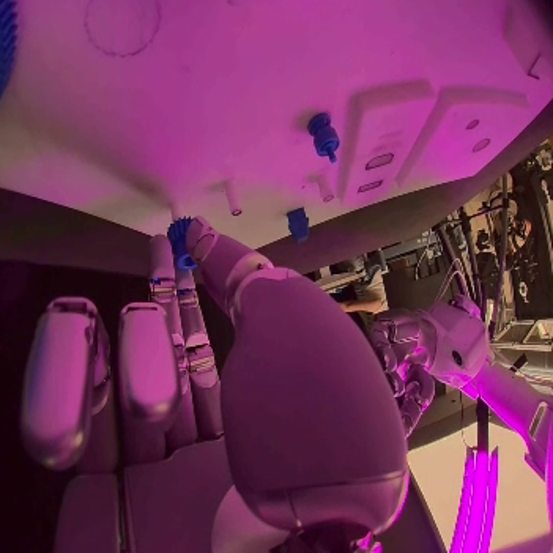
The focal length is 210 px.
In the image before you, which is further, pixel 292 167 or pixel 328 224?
pixel 328 224

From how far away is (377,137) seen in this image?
0.413ft

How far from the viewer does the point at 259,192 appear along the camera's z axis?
0.543ft

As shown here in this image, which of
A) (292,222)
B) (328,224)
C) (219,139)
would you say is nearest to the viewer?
(219,139)

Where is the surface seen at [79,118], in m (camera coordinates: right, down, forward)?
(-0.072, -0.054, 0.052)

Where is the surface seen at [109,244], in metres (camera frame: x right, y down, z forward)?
(-0.142, -0.027, 0.147)

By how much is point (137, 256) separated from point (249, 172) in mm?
138

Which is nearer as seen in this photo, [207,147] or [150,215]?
[207,147]

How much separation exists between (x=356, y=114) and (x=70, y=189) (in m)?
0.159

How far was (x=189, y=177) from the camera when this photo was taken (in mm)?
118

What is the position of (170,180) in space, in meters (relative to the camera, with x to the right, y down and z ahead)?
(-0.060, -0.048, 0.113)

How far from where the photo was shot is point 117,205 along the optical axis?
10.6 centimetres

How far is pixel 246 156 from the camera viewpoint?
12.3cm

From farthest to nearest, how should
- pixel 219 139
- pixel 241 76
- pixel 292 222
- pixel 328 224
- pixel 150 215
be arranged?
pixel 328 224 > pixel 292 222 > pixel 150 215 > pixel 219 139 > pixel 241 76

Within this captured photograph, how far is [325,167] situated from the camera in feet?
0.528

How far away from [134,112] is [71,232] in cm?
10.3

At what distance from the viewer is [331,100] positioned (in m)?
0.100

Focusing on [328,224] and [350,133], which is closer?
[350,133]

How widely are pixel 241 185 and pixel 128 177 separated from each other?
3.02 inches

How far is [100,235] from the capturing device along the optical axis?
12.9cm

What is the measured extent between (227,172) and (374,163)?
0.368 feet

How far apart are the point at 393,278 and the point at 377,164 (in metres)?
1.429

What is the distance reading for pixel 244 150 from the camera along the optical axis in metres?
0.117
